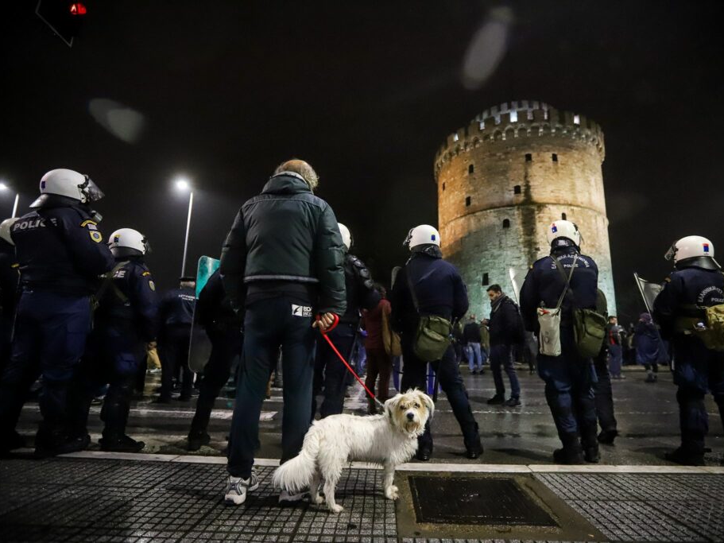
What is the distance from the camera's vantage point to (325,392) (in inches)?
146

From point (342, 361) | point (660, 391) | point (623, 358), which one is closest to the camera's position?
point (342, 361)

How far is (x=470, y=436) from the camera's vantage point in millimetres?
3651

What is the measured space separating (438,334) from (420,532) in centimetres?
183

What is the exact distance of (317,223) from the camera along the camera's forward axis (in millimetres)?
2735

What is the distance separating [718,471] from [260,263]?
3719 millimetres

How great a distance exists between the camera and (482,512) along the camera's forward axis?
90.1 inches

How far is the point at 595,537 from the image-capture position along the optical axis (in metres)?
1.97

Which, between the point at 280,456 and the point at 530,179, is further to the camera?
the point at 530,179

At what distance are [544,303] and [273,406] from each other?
446cm

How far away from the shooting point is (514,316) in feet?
25.3

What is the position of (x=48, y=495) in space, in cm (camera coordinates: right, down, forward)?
(-182, 130, 249)

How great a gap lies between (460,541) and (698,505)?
1.60m

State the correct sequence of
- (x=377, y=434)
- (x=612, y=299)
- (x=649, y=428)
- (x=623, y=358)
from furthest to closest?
(x=612, y=299) → (x=623, y=358) → (x=649, y=428) → (x=377, y=434)

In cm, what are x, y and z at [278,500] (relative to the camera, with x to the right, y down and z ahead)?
(-49, 134, 245)

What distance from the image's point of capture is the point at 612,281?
108ft

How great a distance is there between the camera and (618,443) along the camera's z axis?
167 inches

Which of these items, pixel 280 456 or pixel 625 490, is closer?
pixel 625 490

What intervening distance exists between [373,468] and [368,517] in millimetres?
905

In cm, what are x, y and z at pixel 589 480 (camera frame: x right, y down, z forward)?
(159, 146, 283)

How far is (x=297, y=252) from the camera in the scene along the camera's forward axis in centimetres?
263

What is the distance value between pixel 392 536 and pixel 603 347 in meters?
3.53

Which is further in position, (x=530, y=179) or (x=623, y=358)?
(x=530, y=179)
